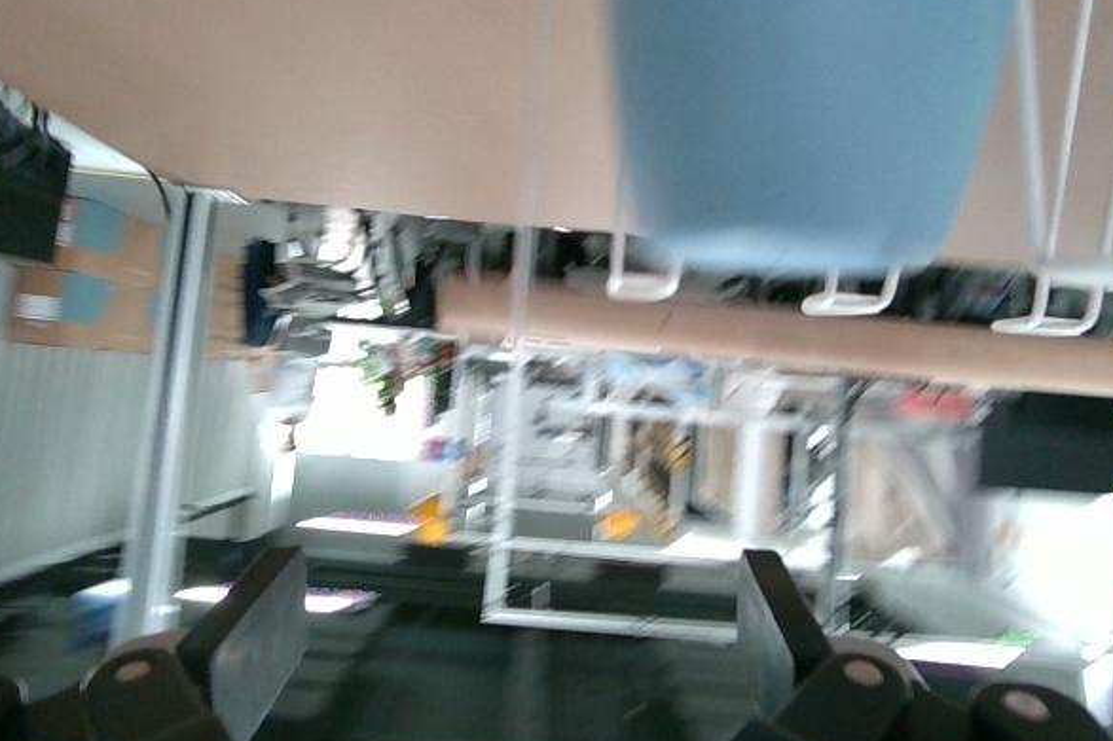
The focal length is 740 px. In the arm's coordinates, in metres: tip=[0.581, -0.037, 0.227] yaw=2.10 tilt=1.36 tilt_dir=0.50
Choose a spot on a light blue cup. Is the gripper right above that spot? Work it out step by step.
Light blue cup: at (810, 63)
Going straight down, the gripper lands at: (548, 339)
Error right in the image ≈ 0.045 m
Error up in the image ≈ 0.043 m
Image right, in the arm's axes = (cos(yaw), sin(yaw)) = (cos(2.10), sin(2.10)) = (-0.505, 0.863)
Image up, in the arm's axes = (-sin(yaw), cos(yaw)) = (-0.863, -0.505)
Move = error right × image right + error up × image up = 0.045 × (-0.505, 0.863) + 0.043 × (-0.863, -0.505) = (-0.060, 0.017) m
Target = tip + move = (0.581, -0.037) + (-0.060, 0.017) = (0.521, -0.020) m
Distance to move = √((-0.060)² + 0.017²) = 0.062 m
Lined up (within 0.02 m)? 0.062 ≥ 0.02, so no
